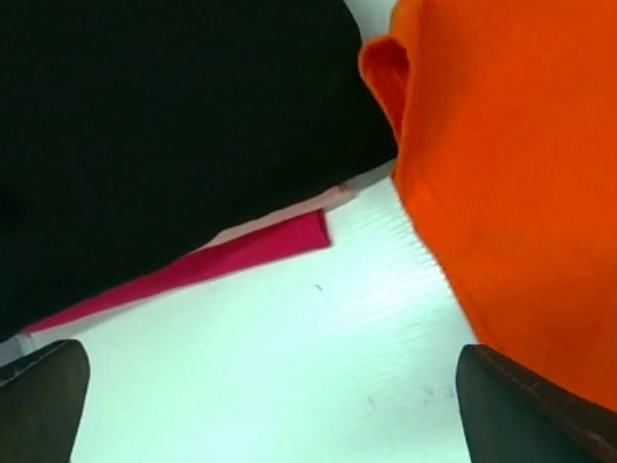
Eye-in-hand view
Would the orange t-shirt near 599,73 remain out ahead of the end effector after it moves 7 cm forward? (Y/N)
Y

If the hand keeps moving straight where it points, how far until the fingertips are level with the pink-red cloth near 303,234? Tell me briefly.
14.2 cm more.

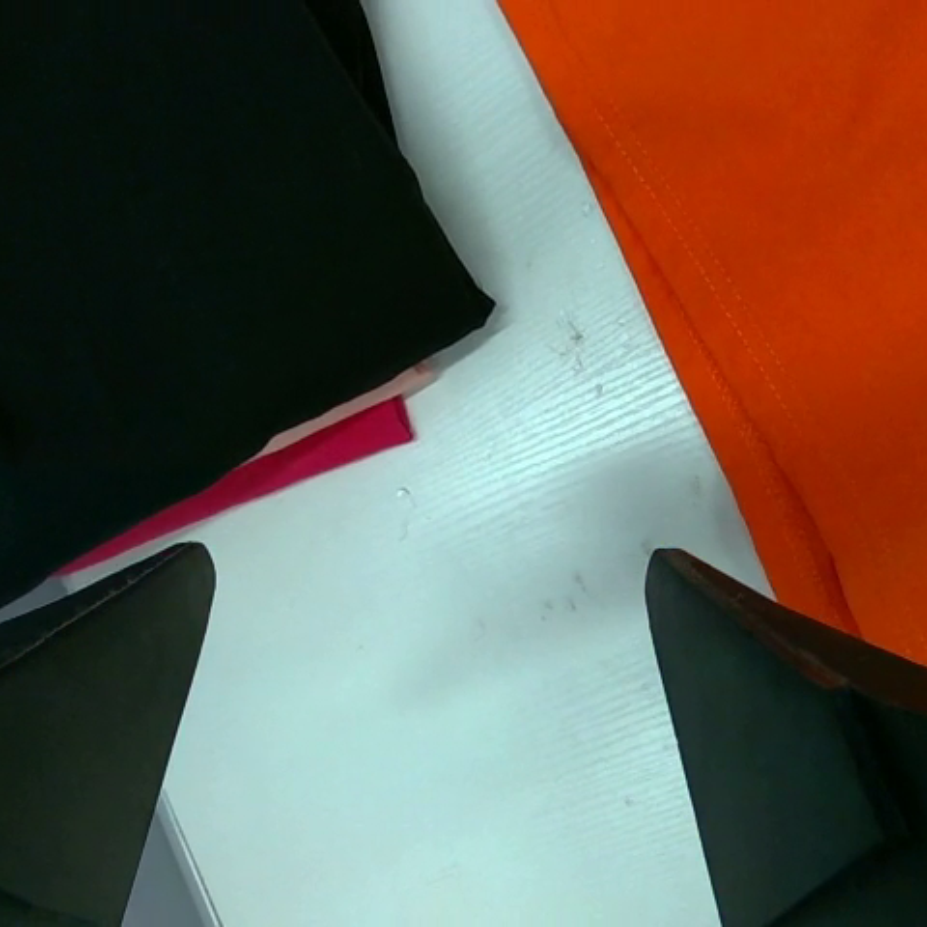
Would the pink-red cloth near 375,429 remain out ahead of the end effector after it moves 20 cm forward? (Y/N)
N

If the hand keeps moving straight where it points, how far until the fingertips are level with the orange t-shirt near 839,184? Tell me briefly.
15.3 cm more.

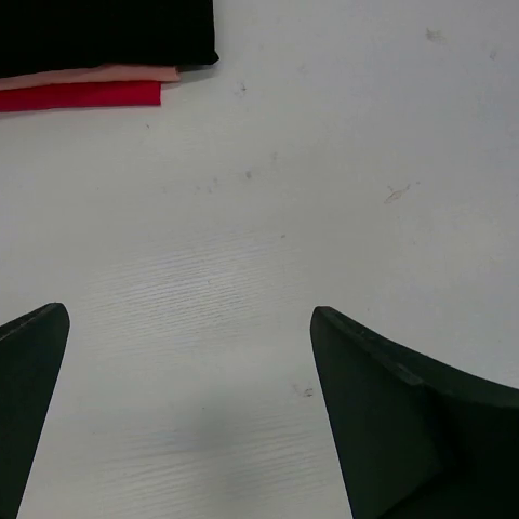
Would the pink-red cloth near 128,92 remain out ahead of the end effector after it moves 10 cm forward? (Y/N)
Y

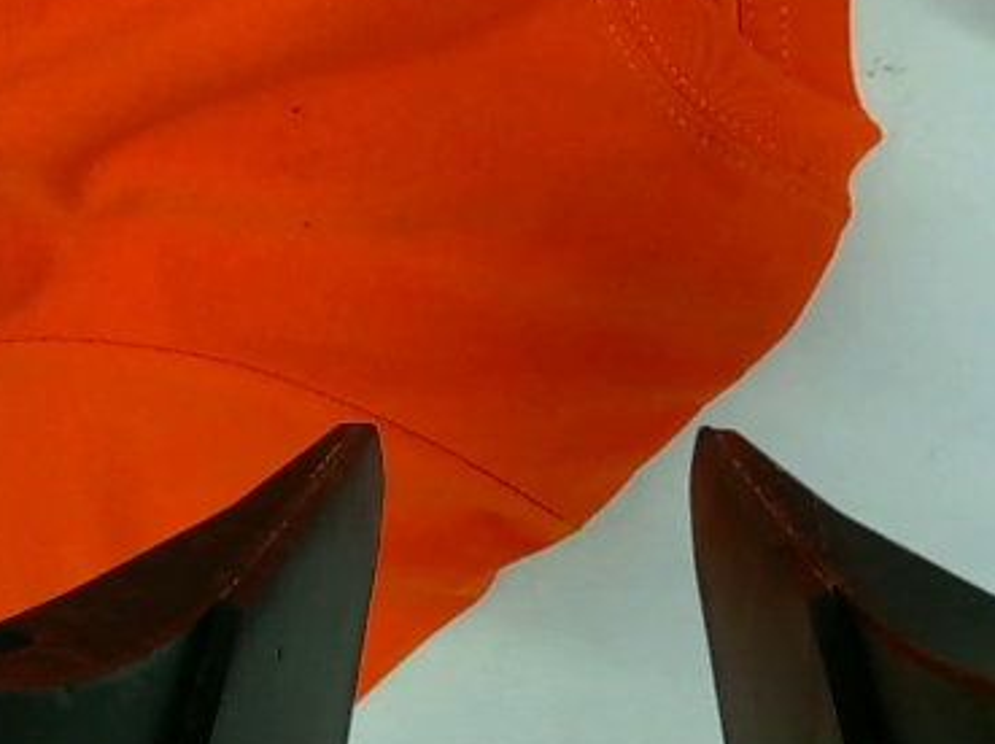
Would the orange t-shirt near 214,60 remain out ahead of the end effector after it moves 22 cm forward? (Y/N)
N

